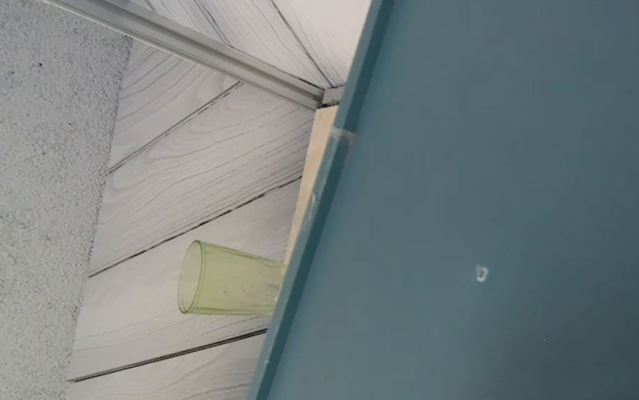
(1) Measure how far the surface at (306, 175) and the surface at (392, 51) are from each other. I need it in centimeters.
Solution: About 53.0cm.
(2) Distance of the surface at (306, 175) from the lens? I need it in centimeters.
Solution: About 70.7cm.
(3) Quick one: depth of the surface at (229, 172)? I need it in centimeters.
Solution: About 74.6cm.
